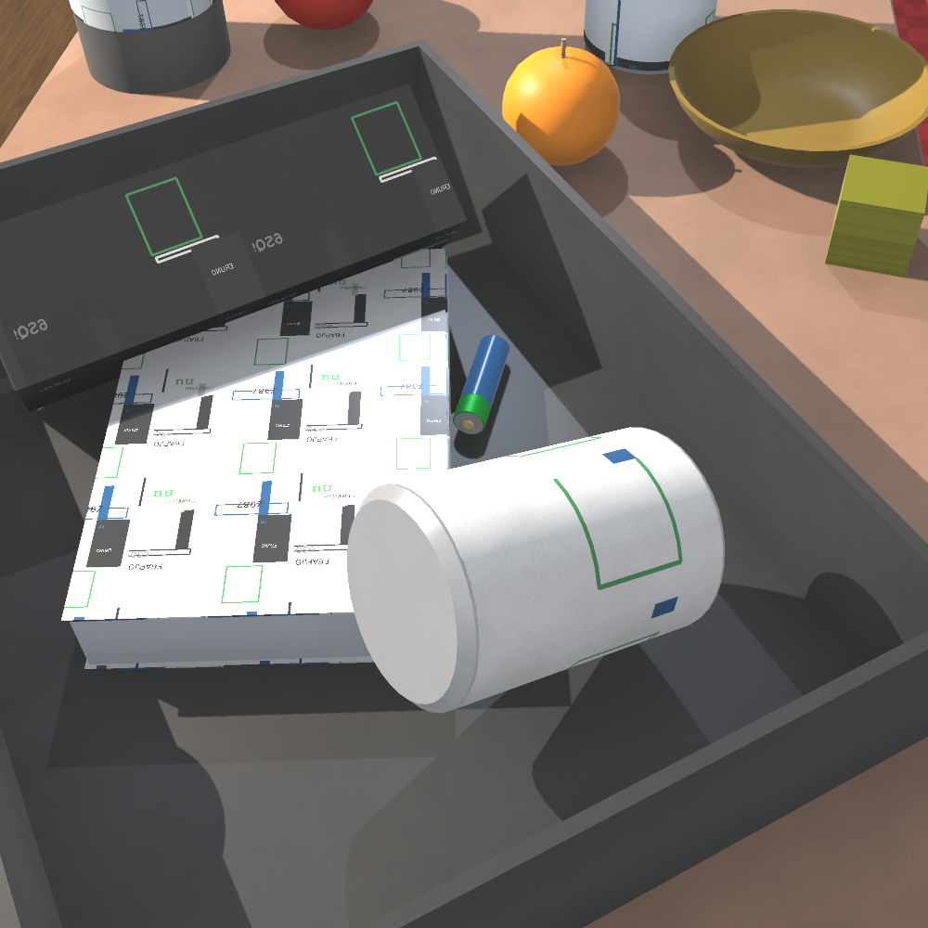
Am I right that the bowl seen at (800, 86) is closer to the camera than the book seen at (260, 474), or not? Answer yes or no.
No.
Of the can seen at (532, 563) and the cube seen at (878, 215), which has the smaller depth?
can
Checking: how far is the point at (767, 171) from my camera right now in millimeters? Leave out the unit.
664
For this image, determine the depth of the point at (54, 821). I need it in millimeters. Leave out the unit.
420
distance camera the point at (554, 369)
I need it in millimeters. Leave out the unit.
562
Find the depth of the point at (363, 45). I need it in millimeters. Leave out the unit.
762
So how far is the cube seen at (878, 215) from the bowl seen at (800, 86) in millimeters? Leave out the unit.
164
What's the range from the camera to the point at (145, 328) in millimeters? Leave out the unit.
503
